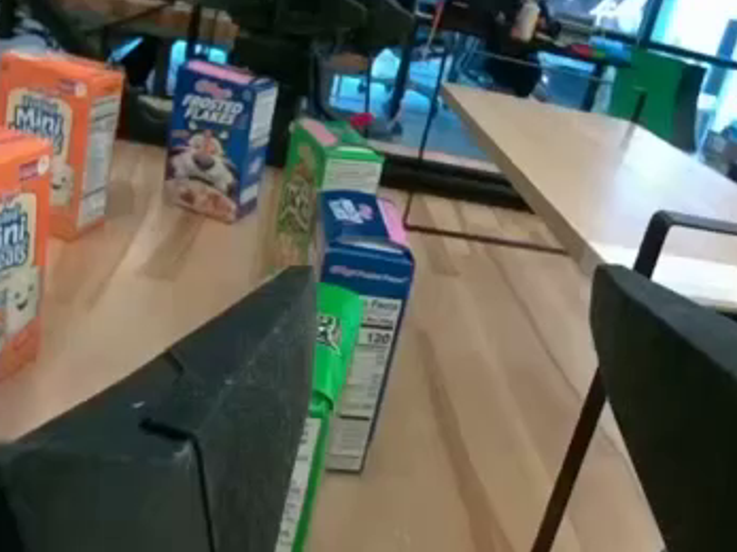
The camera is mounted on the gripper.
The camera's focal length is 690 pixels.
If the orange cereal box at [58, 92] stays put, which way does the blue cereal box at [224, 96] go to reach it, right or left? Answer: left
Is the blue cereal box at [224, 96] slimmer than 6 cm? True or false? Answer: false
